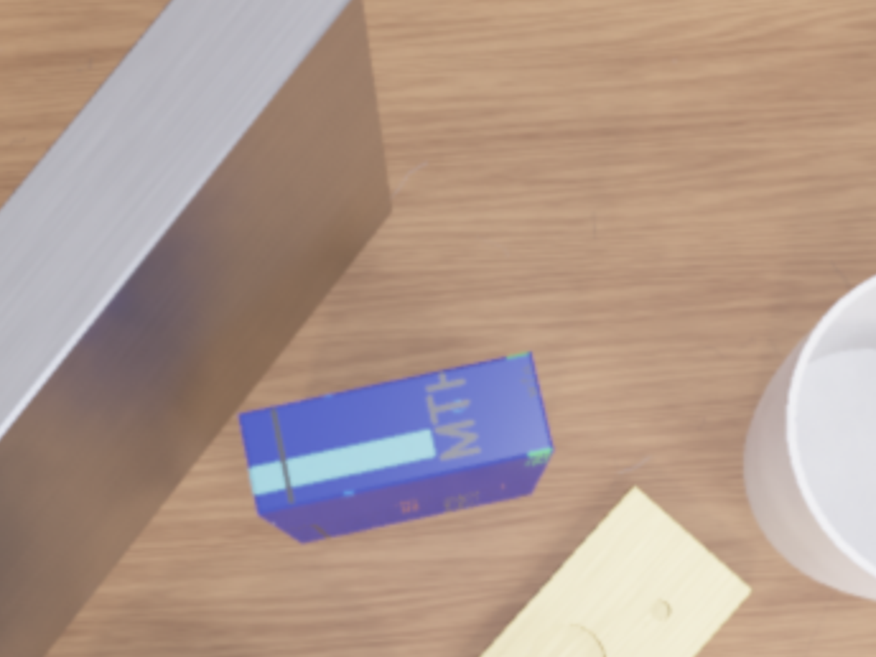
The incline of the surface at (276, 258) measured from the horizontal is 90°.
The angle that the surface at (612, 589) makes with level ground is 0°.
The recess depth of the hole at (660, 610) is 0.4 cm.
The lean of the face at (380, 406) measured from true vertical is 90°.
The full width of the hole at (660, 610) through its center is 0.6 cm.
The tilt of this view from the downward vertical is 13°.
